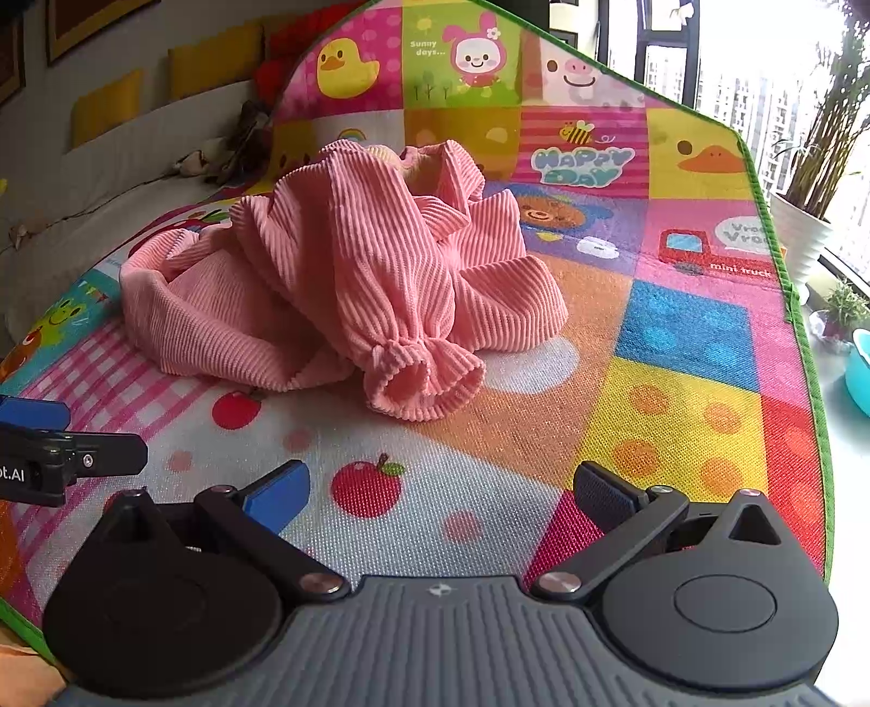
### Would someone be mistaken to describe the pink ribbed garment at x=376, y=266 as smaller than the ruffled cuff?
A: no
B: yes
B

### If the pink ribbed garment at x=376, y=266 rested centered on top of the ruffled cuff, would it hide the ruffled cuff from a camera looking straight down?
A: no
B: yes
B

